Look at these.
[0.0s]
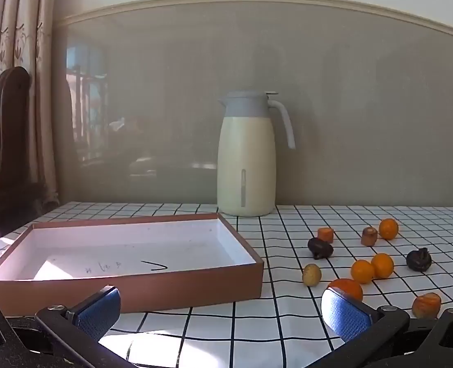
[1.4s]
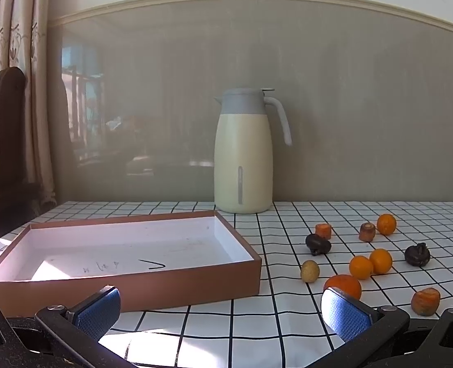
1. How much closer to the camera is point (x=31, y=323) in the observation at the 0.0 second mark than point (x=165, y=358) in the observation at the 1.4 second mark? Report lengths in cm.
15.5 cm
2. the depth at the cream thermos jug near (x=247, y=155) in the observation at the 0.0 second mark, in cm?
64.0 cm
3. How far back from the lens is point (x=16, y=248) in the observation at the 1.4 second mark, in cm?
36.9 cm
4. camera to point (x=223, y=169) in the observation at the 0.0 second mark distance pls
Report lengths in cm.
66.6 cm
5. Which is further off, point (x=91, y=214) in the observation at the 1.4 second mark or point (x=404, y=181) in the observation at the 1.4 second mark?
Point (x=404, y=181) in the observation at the 1.4 second mark
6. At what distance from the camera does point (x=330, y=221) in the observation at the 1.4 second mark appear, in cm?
61.0 cm
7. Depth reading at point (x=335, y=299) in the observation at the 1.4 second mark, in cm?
12.1 cm
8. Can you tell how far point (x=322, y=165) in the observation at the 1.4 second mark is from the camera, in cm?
77.2 cm
